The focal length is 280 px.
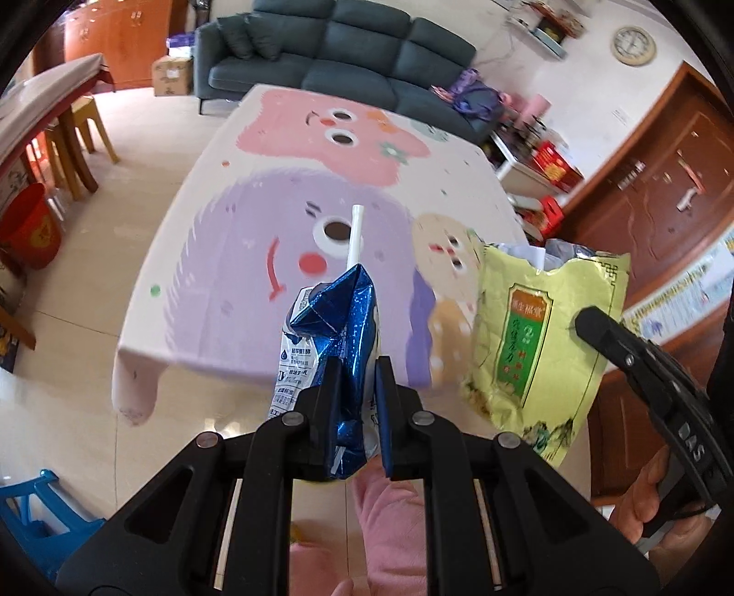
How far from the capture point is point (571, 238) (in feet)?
6.13

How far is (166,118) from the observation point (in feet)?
4.46

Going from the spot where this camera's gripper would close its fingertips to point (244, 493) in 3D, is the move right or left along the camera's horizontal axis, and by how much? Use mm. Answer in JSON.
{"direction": "left", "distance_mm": 25}

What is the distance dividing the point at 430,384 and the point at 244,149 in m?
0.44

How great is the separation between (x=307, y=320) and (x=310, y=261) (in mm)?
200

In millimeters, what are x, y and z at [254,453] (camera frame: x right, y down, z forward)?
(-27, 41, 60)

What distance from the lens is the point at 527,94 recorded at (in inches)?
85.66

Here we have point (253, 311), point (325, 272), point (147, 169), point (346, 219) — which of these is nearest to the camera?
point (253, 311)

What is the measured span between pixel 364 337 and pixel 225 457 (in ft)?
0.25

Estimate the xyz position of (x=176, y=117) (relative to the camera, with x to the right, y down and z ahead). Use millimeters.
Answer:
(-1280, -1206, 1390)

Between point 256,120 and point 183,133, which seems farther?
point 183,133

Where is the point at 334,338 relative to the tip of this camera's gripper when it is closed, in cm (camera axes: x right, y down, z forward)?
(-1.2, -1.1, 0.6)

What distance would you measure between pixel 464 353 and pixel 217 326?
28.8 centimetres

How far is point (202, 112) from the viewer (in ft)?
4.81

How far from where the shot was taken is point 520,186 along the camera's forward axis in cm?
179.3

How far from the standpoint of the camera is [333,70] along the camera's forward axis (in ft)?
5.17

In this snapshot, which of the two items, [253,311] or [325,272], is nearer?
[253,311]

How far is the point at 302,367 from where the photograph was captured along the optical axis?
13.5 centimetres

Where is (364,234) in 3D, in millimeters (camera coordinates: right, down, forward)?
(7, -75, 379)

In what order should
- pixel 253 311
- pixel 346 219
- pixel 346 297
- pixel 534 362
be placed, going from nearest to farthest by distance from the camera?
pixel 346 297 → pixel 534 362 → pixel 253 311 → pixel 346 219

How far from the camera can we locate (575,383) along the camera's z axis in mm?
180

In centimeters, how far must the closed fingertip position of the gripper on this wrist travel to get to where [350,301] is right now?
3.0

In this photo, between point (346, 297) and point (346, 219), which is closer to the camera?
point (346, 297)

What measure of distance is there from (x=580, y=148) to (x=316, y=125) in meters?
2.44

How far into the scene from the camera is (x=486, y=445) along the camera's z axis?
0.221ft

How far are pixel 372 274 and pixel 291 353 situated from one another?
22.0cm

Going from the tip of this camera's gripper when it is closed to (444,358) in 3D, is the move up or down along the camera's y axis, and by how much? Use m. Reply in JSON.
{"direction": "down", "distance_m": 0.047}
